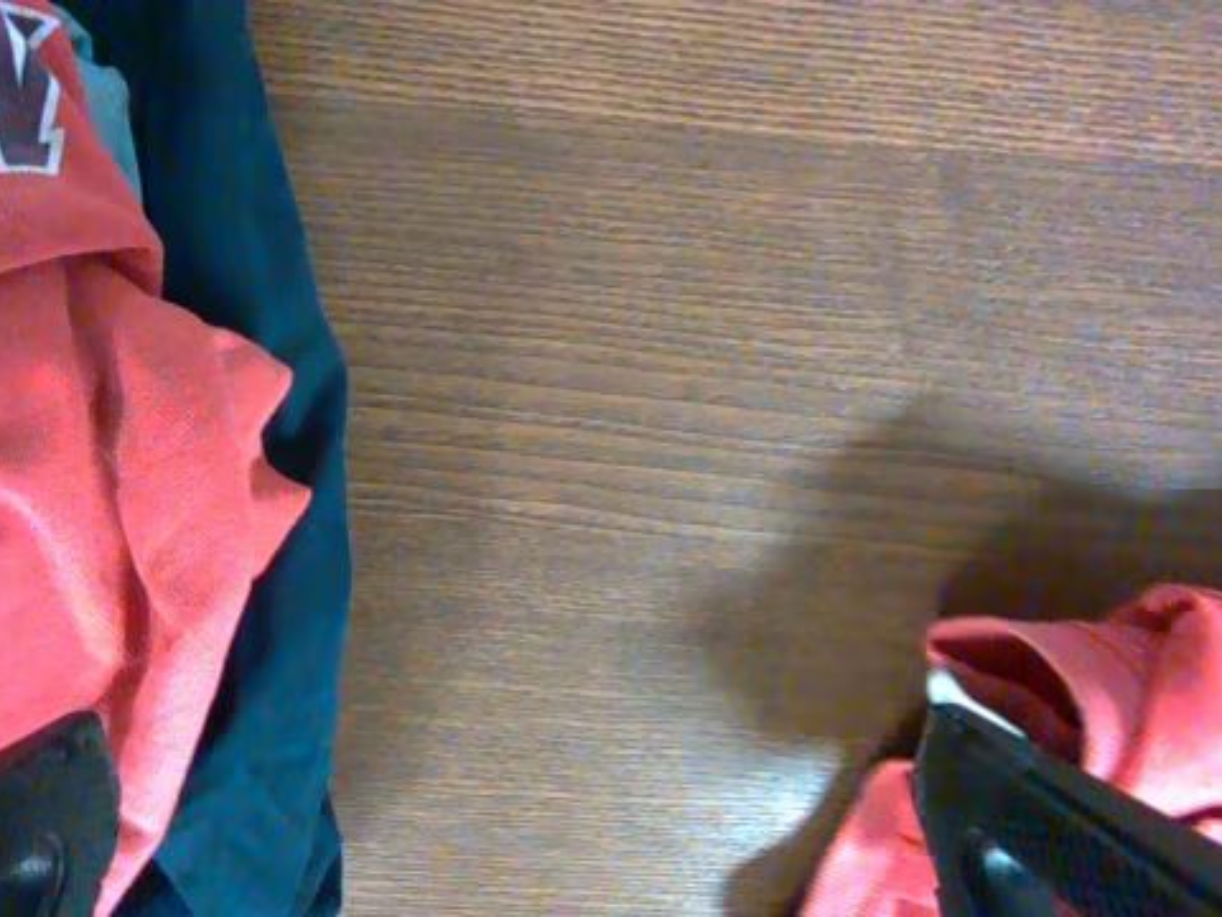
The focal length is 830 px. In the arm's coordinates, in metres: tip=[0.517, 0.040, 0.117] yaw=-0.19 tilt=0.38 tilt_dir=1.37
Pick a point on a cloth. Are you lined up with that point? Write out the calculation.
Cloth: pixel (1172, 696)
Spot straight below the gripper: (514, 554)
Offset right in the picture ≈ 0.142 m
Offset up in the picture ≈ -0.022 m
Picture right, in the arm's axes = (cos(yaw), sin(yaw)) = (cos(-0.19), sin(-0.19)) = (0.982, -0.189)
Picture up, in the arm's axes = (-sin(yaw), cos(yaw)) = (0.189, 0.982)
Move = offset right × picture right + offset up × picture up = 0.142 × (0.982, -0.189) + (-0.022) × (0.189, 0.982) = (0.135, -0.048) m
Target = tip + move = (0.517, 0.040) + (0.135, -0.048) = (0.652, -0.008) m
Distance to move = √(0.135² + (-0.048)²) = 0.143 m
Lined up (within 0.02 m)? 0.143 ≥ 0.02, so no
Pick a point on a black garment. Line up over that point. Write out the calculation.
Black garment: pixel (245, 864)
Spot straight below the gripper: (514, 554)
Offset right in the picture ≈ -0.052 m
Offset up in the picture ≈ -0.051 m
Picture right, in the arm's axes = (cos(yaw), sin(yaw)) = (cos(-0.19), sin(-0.19)) = (0.982, -0.189)
Picture up, in the arm's axes = (-sin(yaw), cos(yaw)) = (0.189, 0.982)
Move = offset right × picture right + offset up × picture up = -0.052 × (0.982, -0.189) + (-0.051) × (0.189, 0.982) = (-0.061, -0.040) m
Target = tip + move = (0.517, 0.040) + (-0.061, -0.040) = (0.456, 0.000) m
Distance to move = √((-0.061)² + (-0.040)²) = 0.073 m
Lined up already (within 0.02 m)? 0.073 ≥ 0.02, so no
